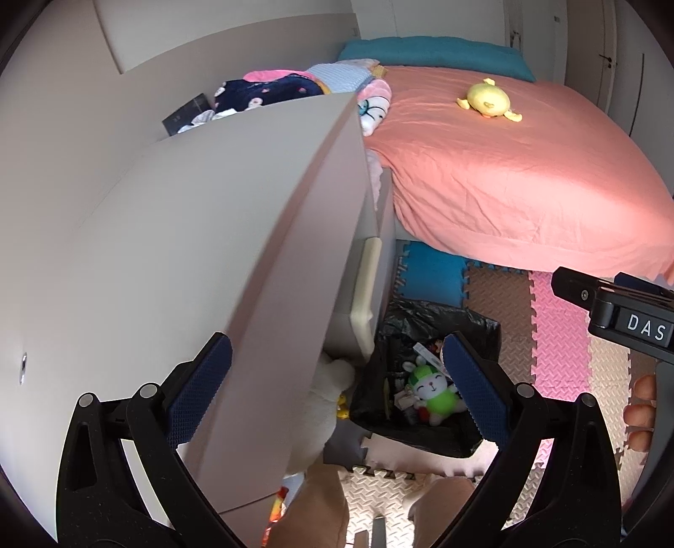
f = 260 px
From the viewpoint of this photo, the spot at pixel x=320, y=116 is 28 centimetres away.
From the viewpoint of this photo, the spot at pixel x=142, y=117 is 41 centimetres away.
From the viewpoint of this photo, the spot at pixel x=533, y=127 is 71 centimetres away.
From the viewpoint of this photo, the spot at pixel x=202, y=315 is 15 centimetres away.
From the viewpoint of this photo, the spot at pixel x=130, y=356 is 14 centimetres away.
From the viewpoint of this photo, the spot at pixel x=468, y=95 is 79 centimetres away.
